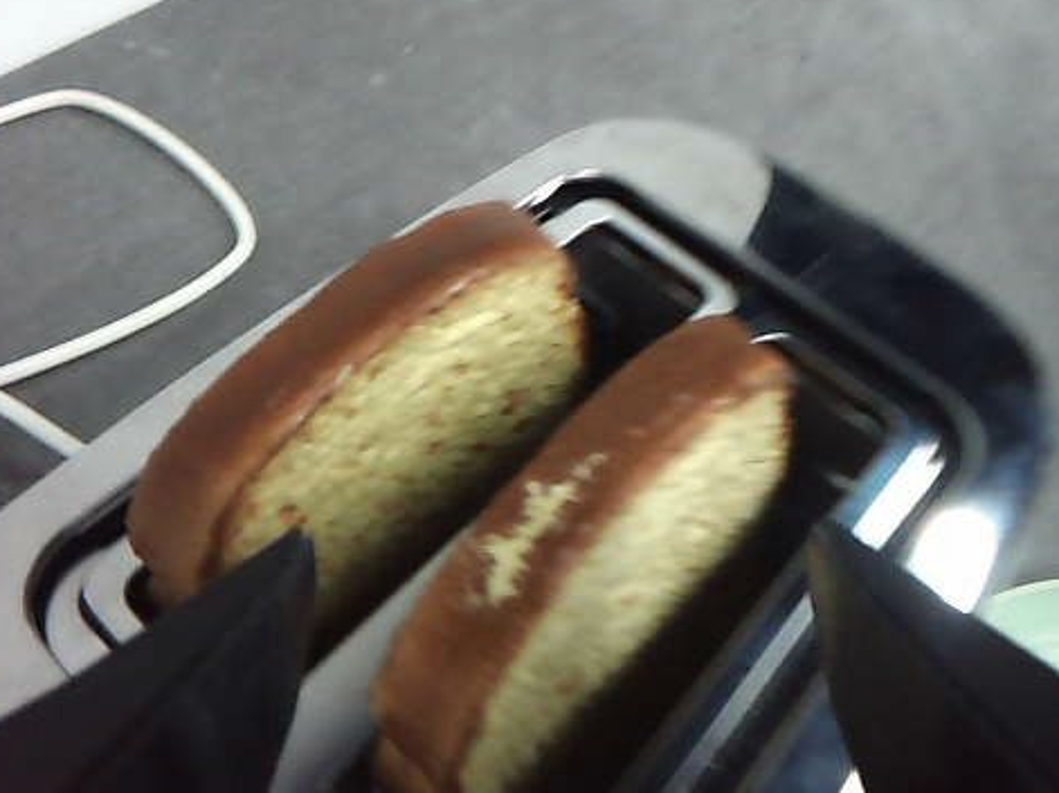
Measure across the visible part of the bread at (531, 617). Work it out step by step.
Physical span ~ 10.5 cm
Opposite edges: (380, 791), (765, 348)
Apparent span = sqrt((765 - 380)**2 + (791 - 348)**2) = 587 px
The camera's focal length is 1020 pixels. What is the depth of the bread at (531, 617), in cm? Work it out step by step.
Distance from the camera = focal length * physical span / apparent span = 1020 * 10.5 / 587 = 18.2 cm
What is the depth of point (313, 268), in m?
0.481
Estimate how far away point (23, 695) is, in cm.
17.6
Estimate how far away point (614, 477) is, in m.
0.167
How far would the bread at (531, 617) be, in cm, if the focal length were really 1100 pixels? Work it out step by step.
Distance from the camera = focal length * physical span / apparent span = 1100 * 10.5 / 587 = 19.7 cm
